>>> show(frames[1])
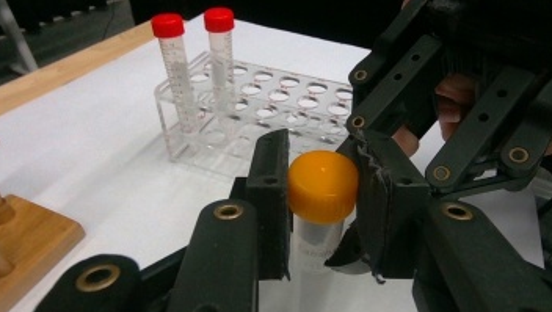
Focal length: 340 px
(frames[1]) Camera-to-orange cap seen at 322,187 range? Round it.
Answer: 9 centimeters.
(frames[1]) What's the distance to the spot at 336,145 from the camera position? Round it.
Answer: 23 centimeters.
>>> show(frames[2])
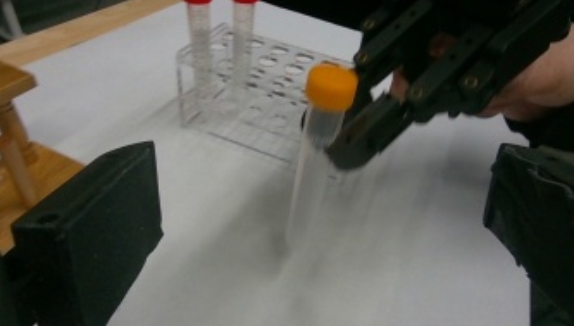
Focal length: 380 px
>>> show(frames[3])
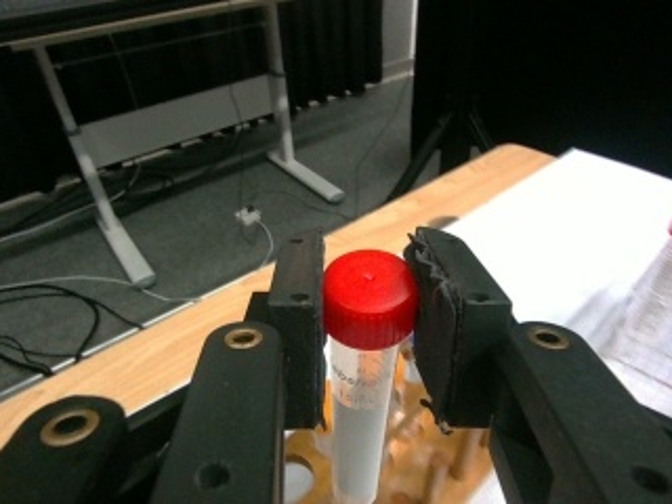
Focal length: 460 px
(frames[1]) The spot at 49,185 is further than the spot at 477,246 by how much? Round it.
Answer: 23 centimeters.
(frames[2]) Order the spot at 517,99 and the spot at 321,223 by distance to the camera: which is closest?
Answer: The spot at 517,99.
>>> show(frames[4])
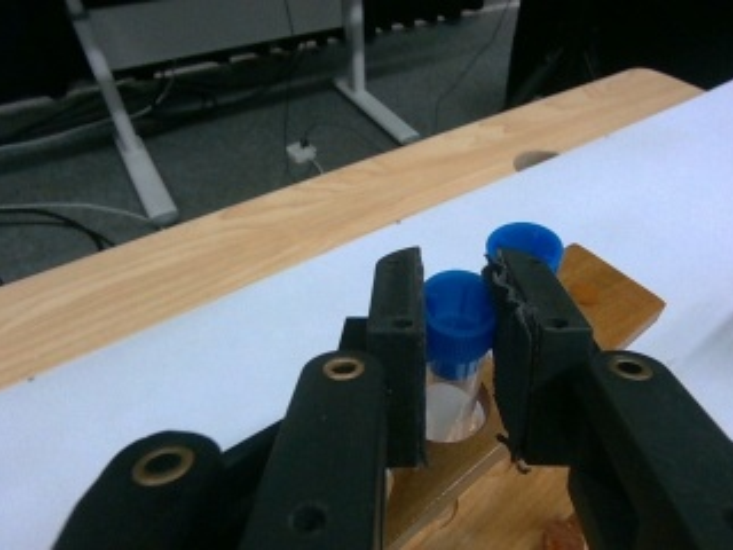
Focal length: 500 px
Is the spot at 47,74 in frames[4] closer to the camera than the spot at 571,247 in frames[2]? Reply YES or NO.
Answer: NO.
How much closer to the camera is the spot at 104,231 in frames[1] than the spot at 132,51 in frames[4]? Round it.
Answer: 113 centimeters.
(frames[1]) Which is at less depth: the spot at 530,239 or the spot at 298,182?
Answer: The spot at 298,182.
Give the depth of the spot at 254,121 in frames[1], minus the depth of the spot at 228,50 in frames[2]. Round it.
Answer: -7 centimeters.
